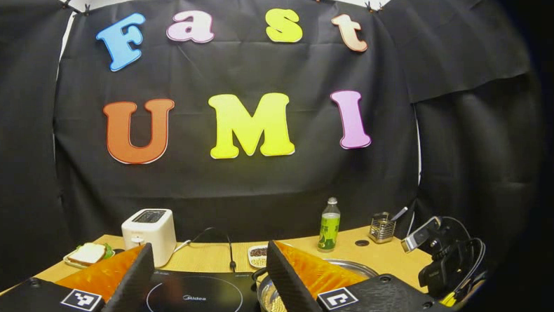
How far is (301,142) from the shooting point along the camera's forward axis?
36.82 inches

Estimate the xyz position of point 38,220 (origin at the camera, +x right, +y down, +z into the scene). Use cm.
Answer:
(-87.2, 31.2, 44.2)

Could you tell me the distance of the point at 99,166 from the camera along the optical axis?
2.273ft

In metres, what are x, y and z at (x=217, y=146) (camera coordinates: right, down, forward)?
(-0.237, -0.041, 0.862)

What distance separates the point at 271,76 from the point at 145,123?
0.581m

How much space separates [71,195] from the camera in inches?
24.74

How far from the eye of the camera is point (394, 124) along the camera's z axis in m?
0.990

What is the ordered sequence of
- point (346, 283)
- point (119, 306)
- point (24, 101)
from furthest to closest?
point (24, 101), point (346, 283), point (119, 306)

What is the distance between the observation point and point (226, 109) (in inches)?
34.21

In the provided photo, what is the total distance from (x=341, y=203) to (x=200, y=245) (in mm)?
606

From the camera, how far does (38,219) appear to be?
44.3 centimetres

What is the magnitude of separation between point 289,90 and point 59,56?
1.121 meters

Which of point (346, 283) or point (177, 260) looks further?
point (177, 260)

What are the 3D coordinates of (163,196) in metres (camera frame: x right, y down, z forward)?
(-0.439, 0.190, 0.789)

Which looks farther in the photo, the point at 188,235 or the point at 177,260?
the point at 188,235

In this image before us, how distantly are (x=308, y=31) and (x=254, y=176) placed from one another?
82.1 centimetres

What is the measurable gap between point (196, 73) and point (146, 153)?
0.436m

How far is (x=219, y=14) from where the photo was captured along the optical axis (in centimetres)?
84.5

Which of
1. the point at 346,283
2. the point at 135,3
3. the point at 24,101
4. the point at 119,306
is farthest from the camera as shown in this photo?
the point at 135,3

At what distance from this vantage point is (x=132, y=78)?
2.510ft

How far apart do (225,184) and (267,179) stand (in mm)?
171

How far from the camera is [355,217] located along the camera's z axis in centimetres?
92.3

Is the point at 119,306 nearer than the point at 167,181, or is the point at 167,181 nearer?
the point at 119,306
